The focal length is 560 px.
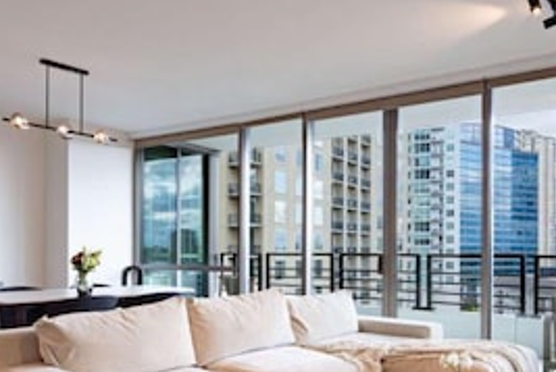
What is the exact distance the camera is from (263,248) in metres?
6.20

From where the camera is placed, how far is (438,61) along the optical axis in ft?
14.6

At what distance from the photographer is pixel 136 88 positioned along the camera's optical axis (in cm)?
538

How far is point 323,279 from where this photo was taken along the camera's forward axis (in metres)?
5.72

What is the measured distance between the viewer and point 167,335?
3048 millimetres

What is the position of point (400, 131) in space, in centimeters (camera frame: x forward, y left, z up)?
(524, -114, 47)

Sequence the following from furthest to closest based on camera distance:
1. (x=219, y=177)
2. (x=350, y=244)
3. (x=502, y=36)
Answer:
(x=219, y=177) > (x=350, y=244) > (x=502, y=36)

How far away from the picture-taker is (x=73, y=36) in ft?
13.4

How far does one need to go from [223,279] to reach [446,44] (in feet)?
12.1

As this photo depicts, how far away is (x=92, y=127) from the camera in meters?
6.96

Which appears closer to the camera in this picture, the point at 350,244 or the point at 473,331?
the point at 473,331

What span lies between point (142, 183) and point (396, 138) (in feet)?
11.6

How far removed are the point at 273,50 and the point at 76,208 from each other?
3.41 metres

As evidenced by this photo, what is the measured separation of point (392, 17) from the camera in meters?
3.67

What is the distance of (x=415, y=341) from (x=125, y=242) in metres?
4.36

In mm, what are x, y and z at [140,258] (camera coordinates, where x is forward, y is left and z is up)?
(7192, 1762, -974)

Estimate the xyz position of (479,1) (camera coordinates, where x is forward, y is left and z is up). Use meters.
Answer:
(3.40, -1.18, 1.05)

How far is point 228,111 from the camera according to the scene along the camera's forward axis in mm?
6190

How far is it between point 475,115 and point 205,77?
7.77 ft

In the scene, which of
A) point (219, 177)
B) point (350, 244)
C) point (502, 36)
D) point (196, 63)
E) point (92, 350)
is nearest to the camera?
point (92, 350)

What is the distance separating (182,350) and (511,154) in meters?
3.15

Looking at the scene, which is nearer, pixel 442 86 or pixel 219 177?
pixel 442 86

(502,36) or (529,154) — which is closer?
(502,36)
